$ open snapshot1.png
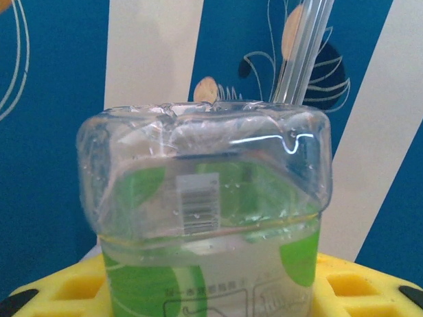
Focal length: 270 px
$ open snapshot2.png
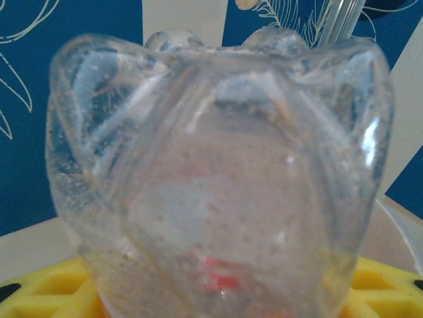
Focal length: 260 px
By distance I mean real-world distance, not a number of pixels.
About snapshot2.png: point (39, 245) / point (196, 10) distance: 41.4 centimeters
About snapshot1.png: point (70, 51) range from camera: 25.5 centimeters
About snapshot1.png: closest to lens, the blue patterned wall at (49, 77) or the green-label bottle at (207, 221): the green-label bottle
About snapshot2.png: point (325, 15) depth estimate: 48.7 centimeters
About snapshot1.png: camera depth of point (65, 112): 27.3 centimeters
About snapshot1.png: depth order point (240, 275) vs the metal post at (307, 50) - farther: the metal post at (307, 50)
